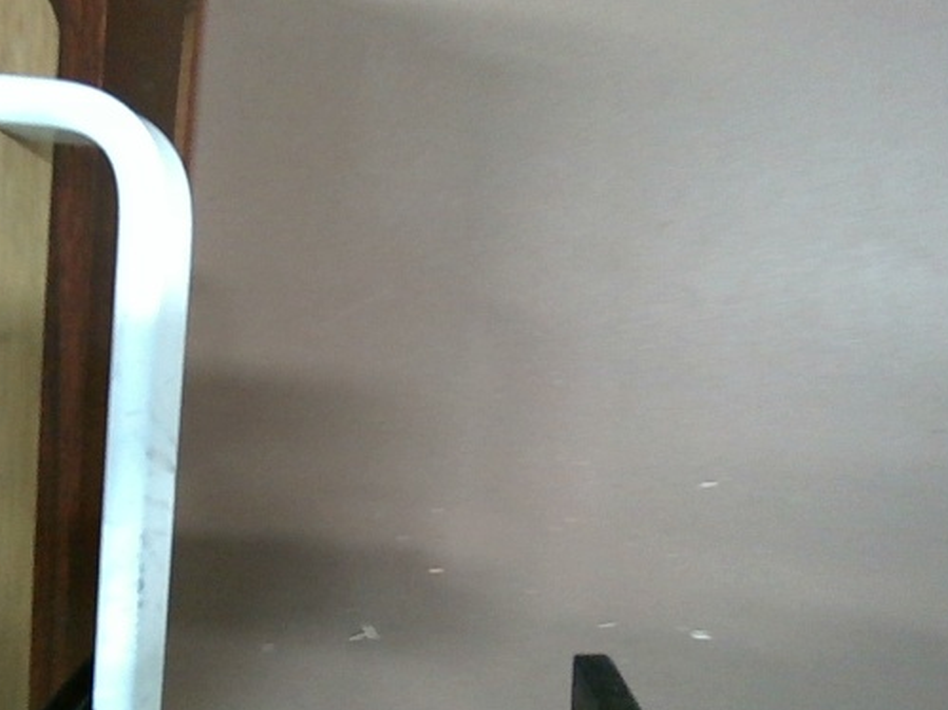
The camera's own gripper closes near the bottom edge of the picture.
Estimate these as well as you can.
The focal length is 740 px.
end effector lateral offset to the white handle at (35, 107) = Left 5 centimeters.
